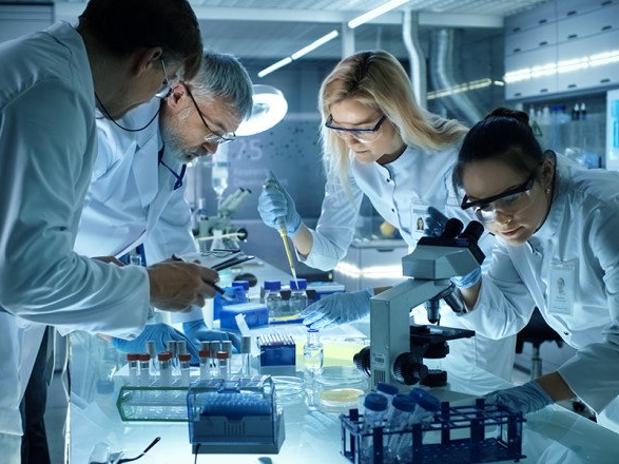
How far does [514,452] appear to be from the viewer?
4.28 ft

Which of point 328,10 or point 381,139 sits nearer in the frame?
point 381,139

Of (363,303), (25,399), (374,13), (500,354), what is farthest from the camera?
(374,13)

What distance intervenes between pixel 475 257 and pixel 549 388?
32 cm

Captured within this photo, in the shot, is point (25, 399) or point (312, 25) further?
point (312, 25)

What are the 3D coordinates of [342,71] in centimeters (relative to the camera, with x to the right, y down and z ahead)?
(11, -55, 256)

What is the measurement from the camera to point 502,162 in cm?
167

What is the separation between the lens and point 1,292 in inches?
50.6

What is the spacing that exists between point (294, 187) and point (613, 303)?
5.77 meters

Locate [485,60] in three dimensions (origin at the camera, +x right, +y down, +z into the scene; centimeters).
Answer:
(160, -156, 674)

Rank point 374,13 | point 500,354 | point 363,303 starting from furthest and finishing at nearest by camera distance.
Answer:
point 374,13 > point 500,354 > point 363,303

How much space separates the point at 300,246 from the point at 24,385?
1.52 meters

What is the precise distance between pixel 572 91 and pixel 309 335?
406 centimetres

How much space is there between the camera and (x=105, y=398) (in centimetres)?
184

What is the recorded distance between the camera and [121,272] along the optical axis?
143cm

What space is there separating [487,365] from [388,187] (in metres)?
0.76

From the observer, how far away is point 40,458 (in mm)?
2241

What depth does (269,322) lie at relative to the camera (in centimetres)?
282

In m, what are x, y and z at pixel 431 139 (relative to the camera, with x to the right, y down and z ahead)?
(0.43, -0.32, 2.59)

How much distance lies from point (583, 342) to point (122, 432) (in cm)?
119

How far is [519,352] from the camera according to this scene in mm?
4558

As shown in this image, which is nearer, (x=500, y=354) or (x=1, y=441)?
(x=1, y=441)

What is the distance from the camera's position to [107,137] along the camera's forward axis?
229 centimetres
